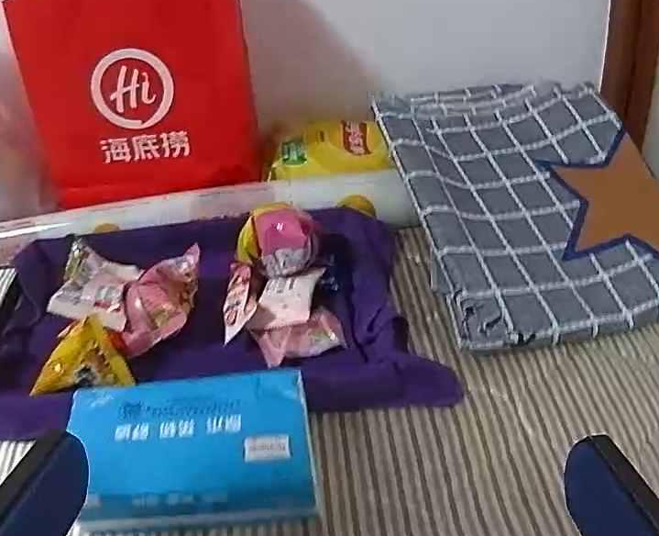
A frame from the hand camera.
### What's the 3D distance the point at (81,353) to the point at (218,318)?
approx. 125 mm

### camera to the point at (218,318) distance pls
approx. 465 mm

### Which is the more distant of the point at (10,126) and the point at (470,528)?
the point at (10,126)

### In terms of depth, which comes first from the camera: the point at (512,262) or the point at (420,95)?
the point at (512,262)

